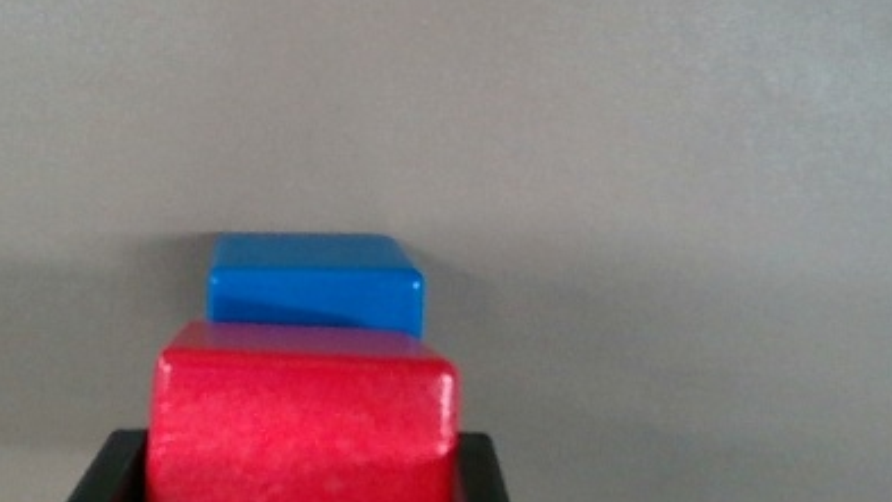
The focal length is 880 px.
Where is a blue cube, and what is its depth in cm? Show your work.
Location: (316, 285)
Opposite edges: (210, 270), (425, 289)
Apparent span = sqrt((425 - 210)^2 + (289 - 270)^2) = 216 px
Real span: about 4.9 cm
Distance = focal length * real span / apparent span = 880 * 4.9 / 216 = 20.0 cm
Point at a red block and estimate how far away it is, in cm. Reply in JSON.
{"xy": [293, 487], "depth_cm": 14.6}
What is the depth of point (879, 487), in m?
0.28
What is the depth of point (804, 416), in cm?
27.1
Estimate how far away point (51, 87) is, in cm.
23.4
